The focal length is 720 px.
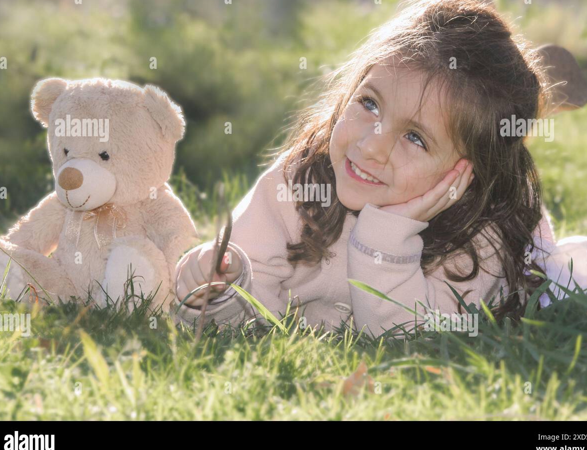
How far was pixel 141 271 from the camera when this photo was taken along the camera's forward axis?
2.38 m

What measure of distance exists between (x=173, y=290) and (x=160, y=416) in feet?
2.95

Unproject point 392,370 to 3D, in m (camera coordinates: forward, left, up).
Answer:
(1.95, -0.27, -0.39)

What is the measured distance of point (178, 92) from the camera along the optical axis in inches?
206

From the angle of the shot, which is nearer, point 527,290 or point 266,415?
point 266,415

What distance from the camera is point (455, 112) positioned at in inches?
91.8

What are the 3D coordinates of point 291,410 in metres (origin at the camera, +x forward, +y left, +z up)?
(1.75, 0.01, -0.45)

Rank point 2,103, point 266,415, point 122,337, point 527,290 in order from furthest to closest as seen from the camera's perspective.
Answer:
point 2,103 > point 527,290 > point 122,337 > point 266,415

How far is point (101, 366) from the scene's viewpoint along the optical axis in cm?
177

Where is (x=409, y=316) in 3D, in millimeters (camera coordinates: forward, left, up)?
(2520, -406, -320)

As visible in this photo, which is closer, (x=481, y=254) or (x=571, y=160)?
(x=481, y=254)

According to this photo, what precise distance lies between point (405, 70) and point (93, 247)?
3.97 ft

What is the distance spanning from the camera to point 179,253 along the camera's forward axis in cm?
251

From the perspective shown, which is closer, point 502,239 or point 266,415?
point 266,415

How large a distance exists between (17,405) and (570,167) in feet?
15.0

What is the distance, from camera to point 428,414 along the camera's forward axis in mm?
1691

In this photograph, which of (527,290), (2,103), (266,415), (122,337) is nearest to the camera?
(266,415)

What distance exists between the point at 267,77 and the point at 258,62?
0.90 feet

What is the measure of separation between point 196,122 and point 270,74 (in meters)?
1.23

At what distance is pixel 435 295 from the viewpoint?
8.52 ft

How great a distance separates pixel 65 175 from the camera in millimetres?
2321

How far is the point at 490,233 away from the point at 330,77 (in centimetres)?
96

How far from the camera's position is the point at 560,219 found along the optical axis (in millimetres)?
4224
